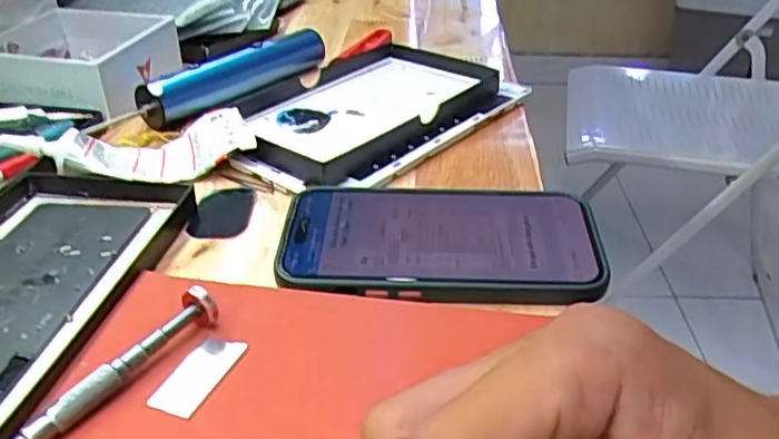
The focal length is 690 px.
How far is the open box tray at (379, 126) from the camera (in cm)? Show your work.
Opposite edges: (234, 168), (497, 69)
Physical size across the line of sight ≈ 18.7 cm
Size in the image = √((497 − 234)² + (168 − 69)²) = 281 px
Depth = focal length × physical size ÷ size in the image = 690 × 18.7 ÷ 281 = 45.9 cm
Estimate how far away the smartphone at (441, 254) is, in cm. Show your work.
Opposite edges: (280, 241), (604, 250)
Physical size across the line of sight ≈ 15.4 cm
Size in the image = √((604 − 280)² + (250 − 241)²) = 324 px
Depth = focal length × physical size ÷ size in the image = 690 × 15.4 ÷ 324 = 32.8 cm
